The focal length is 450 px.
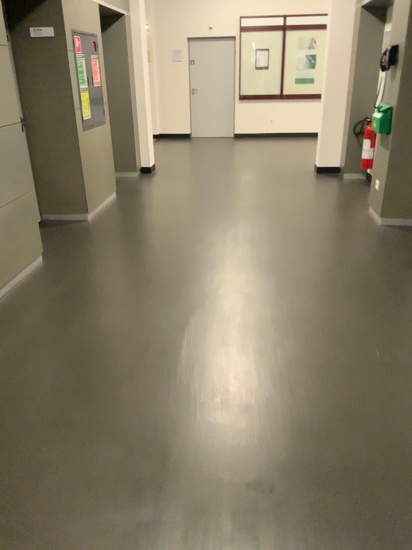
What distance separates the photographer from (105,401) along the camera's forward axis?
7.02 feet

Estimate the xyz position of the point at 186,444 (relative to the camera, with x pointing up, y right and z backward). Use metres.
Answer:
(-0.73, -0.08, -1.88)

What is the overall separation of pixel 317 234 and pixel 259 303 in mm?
1480

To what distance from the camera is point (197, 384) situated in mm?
2244

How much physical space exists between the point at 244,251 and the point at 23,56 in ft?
8.81

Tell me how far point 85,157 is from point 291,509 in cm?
391

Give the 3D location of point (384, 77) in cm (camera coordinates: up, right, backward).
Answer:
(184, 172, -438)

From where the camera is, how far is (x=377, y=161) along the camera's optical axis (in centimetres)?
453

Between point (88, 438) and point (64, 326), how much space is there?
99 cm

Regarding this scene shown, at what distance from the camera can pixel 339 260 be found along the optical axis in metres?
3.64

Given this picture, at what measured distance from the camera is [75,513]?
62.9 inches

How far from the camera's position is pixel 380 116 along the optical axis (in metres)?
4.42

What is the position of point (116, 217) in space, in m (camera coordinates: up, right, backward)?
(0.55, -0.94, -4.80)

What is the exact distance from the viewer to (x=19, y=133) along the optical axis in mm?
3309

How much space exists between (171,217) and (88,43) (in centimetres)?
191

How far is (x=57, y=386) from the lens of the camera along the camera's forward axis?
7.39ft

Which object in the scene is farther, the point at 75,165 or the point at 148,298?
the point at 75,165

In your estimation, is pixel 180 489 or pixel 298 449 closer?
pixel 180 489

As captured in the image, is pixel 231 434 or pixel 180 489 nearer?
pixel 180 489

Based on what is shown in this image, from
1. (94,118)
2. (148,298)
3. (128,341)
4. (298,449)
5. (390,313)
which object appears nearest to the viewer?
(298,449)

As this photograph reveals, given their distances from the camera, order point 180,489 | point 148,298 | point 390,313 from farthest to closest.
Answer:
point 148,298 > point 390,313 > point 180,489

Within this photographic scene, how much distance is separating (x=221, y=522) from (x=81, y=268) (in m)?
2.43

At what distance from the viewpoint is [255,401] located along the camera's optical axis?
2.12 metres
